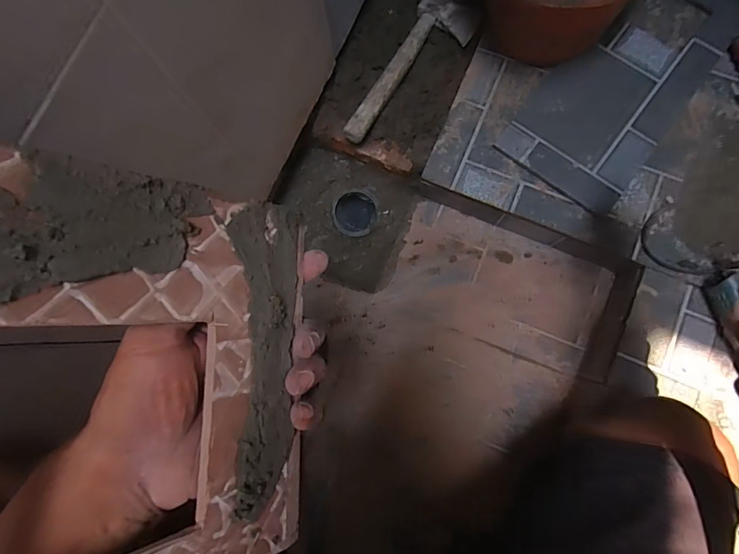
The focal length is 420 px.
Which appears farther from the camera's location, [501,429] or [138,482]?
[501,429]

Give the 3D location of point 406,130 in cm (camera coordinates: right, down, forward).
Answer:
(6.5, -25.7, 73.3)

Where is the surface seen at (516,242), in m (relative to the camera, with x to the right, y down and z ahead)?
(0.260, -0.061, 0.739)

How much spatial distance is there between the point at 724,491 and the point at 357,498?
45.9cm

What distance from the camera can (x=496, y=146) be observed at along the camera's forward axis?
2.257ft

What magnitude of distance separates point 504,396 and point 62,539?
0.62 meters

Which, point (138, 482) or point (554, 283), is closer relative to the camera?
point (138, 482)

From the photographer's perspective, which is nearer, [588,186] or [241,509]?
[241,509]

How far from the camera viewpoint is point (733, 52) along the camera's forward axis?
67.4cm

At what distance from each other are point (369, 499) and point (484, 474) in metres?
0.18

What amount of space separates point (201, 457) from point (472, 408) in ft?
1.74

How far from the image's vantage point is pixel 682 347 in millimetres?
621

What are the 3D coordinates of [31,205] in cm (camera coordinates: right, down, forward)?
(-14.0, -3.0, 17.8)

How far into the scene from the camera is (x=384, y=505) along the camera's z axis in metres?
0.65

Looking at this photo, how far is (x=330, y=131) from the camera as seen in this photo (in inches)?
29.40

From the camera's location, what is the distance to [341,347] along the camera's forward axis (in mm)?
726

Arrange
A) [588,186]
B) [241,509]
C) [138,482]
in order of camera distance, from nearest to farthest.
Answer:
[138,482] → [241,509] → [588,186]

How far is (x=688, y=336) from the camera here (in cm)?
61.8

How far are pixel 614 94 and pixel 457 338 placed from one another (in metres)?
0.48

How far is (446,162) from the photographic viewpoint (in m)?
0.69

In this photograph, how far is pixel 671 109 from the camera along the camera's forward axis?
0.67 meters

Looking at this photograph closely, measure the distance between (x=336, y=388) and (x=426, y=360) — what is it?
0.16m

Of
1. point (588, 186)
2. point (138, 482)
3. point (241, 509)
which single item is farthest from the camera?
point (588, 186)
